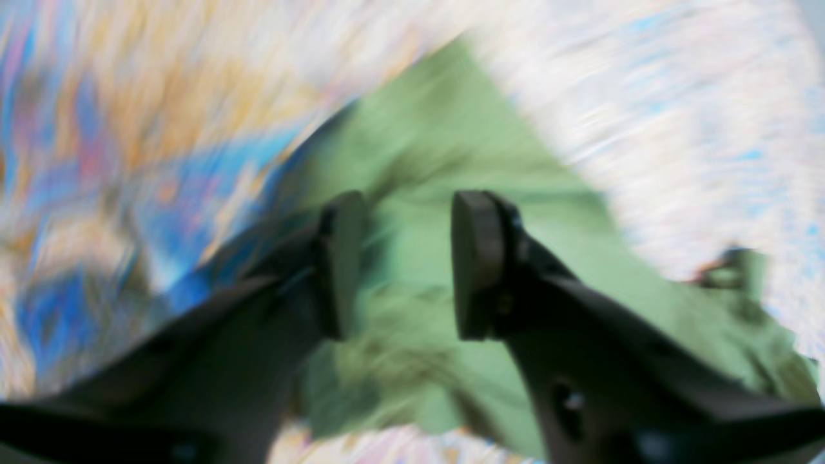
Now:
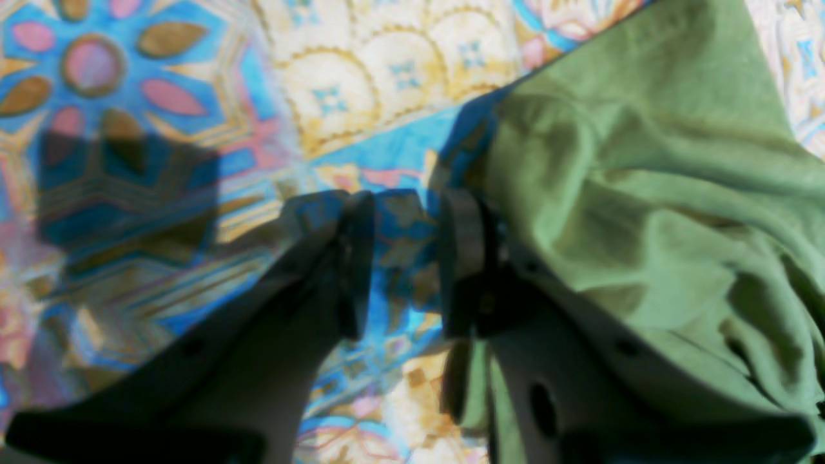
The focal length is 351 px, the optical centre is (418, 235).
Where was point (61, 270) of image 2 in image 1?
out of view
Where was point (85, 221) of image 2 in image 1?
out of view
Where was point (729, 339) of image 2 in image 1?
hidden
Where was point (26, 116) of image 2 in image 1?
out of view
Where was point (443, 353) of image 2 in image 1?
hidden
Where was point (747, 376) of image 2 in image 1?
hidden
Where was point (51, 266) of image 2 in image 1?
out of view
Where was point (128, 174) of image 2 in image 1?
out of view
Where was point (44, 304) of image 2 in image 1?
out of view
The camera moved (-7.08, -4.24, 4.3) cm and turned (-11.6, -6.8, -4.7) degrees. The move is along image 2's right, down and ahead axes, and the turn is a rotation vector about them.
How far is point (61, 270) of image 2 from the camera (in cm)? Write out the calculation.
Match in image 1: out of view, so can't triangulate
Depth by eye ~ 10.5 cm
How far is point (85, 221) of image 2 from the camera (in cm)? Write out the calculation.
Match in image 1: out of view, so can't triangulate
Depth by eye ~ 10.5 cm
